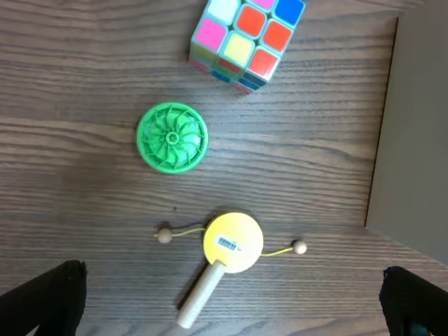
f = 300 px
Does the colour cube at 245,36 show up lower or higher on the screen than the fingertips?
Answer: In the picture, the colour cube at 245,36 appears higher than the fingertips.
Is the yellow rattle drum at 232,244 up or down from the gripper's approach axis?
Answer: Go down.
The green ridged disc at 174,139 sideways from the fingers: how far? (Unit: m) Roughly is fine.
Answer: From here, 0.04 meters to the left.
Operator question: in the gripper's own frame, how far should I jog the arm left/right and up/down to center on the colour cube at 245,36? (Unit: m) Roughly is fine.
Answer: Shift 0.01 meters to the right and 0.06 meters up.
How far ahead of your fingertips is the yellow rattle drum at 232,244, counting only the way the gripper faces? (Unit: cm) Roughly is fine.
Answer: Roughly 12 centimeters.
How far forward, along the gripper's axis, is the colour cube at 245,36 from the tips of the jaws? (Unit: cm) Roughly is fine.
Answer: Roughly 13 centimeters ahead of the tips.
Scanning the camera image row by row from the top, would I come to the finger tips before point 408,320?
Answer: Yes.
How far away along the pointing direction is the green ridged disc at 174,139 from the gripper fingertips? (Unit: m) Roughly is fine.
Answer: Something like 0.13 meters.
